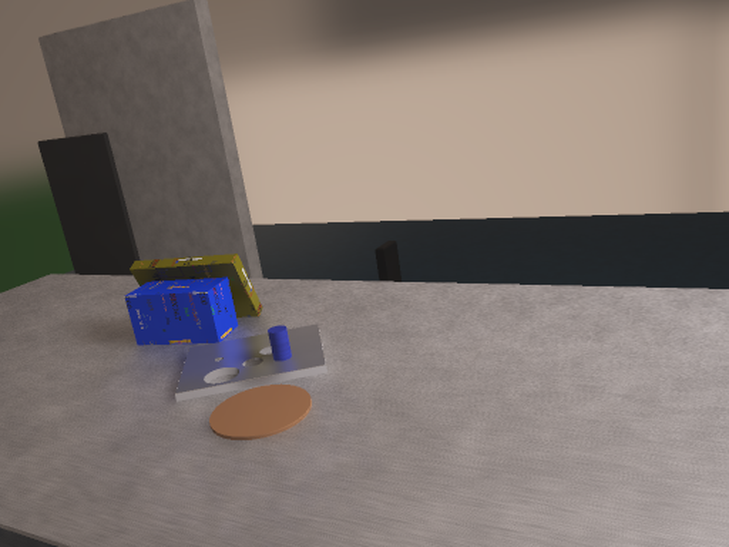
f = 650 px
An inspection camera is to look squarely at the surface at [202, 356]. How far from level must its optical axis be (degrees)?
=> Approx. 90°
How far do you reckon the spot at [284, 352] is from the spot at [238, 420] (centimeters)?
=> Approx. 12.5cm
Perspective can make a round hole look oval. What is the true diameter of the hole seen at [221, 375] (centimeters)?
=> Approx. 4.0cm
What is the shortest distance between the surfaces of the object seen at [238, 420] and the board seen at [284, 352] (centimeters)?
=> Approx. 1.1cm
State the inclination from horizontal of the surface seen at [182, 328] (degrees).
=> Approx. 90°
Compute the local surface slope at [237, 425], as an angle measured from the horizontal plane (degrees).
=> Approx. 0°
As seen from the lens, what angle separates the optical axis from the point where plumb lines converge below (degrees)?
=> Approx. 73°
